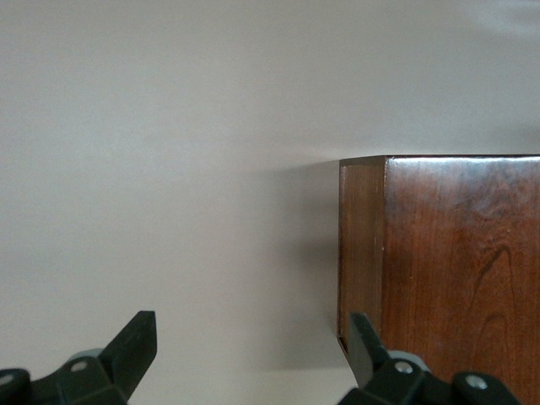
- How far to the side of the end effector does the block located at (x=440, y=231) lie? Report lengths in centimetres.
- Right by 21.7 cm.
- how much further forward from the gripper tips to the block located at (x=440, y=231)
Report lengths in centimetres.
- Approximately 24.0 cm.
